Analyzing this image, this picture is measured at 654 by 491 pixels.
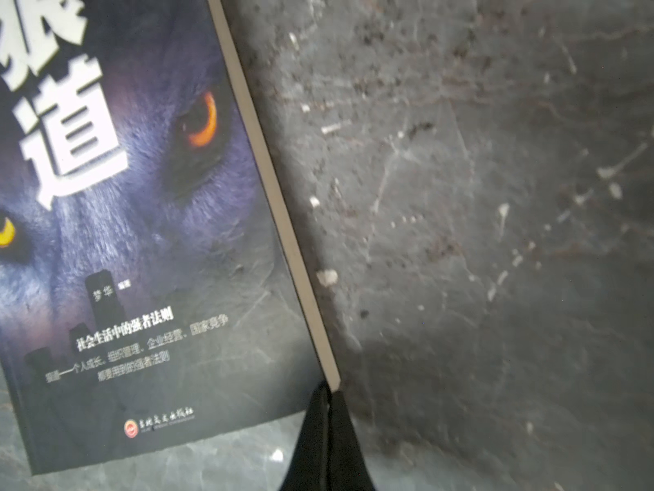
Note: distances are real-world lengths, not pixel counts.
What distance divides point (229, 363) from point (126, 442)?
58 millimetres

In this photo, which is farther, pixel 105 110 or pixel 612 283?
pixel 105 110

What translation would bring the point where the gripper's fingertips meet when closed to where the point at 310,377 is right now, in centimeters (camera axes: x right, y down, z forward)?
(-0.8, -0.8, 0.0)

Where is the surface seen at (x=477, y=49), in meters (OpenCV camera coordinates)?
(0.052, -0.062, 0.093)

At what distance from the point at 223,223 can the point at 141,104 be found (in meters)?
0.053

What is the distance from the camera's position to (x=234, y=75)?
101 mm

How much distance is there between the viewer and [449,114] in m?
0.096

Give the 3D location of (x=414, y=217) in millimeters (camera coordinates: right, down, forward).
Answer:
(32, -9, 99)

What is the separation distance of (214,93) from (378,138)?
0.061 metres

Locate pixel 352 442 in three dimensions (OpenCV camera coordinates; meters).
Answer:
(0.006, 0.046, 0.069)

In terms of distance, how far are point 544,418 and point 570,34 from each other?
119 mm

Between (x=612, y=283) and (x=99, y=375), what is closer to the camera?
(x=612, y=283)

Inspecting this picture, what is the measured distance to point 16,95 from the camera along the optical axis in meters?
0.117

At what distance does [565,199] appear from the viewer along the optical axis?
90 millimetres

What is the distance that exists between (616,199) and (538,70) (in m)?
0.046

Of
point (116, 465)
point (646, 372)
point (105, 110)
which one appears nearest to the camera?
point (646, 372)

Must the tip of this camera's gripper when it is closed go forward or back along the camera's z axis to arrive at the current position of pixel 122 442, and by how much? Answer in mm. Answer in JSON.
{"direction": "forward", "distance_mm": 18}

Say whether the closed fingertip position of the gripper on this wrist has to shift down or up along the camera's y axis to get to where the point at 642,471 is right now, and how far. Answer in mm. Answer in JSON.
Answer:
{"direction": "down", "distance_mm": 18}

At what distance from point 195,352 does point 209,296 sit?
0.068 ft

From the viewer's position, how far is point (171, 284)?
0.344ft

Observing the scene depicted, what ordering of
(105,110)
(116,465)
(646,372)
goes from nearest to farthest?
(646,372) < (105,110) < (116,465)

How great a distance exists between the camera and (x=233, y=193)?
99mm

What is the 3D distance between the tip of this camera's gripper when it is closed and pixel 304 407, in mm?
10

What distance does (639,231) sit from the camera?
0.086 meters

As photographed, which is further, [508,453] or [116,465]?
[116,465]

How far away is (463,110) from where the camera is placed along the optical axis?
3.73 inches

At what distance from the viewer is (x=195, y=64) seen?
3.95 inches
